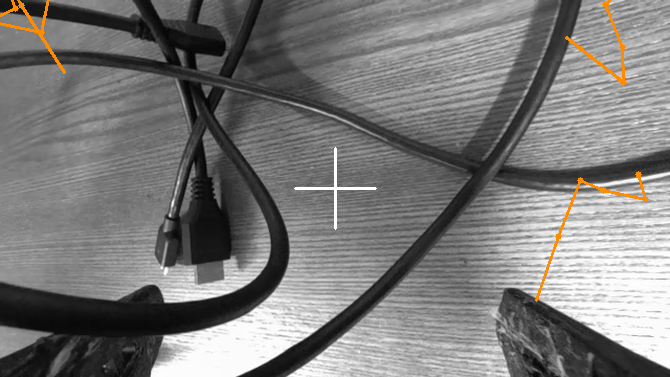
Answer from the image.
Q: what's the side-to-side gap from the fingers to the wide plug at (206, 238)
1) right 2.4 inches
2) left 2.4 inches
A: 2) left 2.4 inches
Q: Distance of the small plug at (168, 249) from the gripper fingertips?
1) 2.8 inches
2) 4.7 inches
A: 2) 4.7 inches
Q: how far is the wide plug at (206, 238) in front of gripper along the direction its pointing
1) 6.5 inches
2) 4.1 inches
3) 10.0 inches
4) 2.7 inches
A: 4) 2.7 inches
